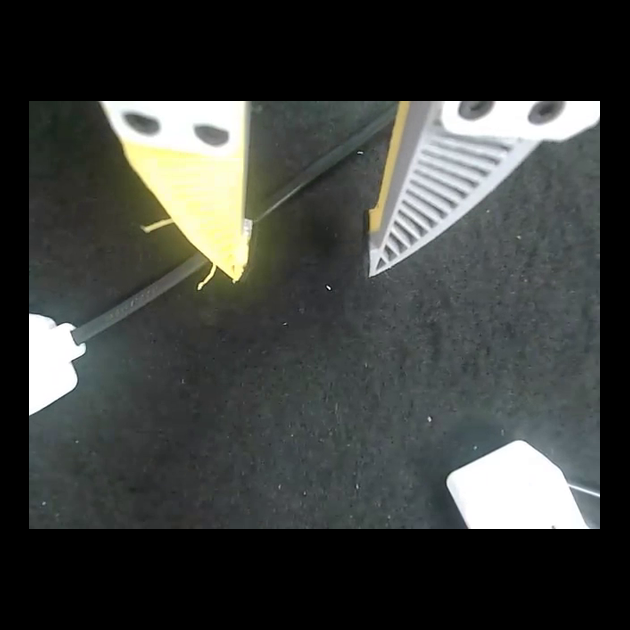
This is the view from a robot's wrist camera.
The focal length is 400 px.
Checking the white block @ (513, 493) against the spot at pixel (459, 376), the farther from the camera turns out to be the spot at pixel (459, 376).
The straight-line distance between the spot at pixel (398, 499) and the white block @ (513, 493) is 39 mm.
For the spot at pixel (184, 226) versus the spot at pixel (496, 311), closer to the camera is the spot at pixel (184, 226).
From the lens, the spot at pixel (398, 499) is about 142 mm away.
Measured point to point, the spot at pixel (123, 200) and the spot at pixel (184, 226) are 57 mm apart.
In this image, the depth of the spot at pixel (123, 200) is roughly 140 mm.
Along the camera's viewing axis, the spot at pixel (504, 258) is 137 mm out.
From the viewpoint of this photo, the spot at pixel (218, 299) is 141 mm away.
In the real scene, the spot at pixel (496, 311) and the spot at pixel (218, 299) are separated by 95 mm, point to point.
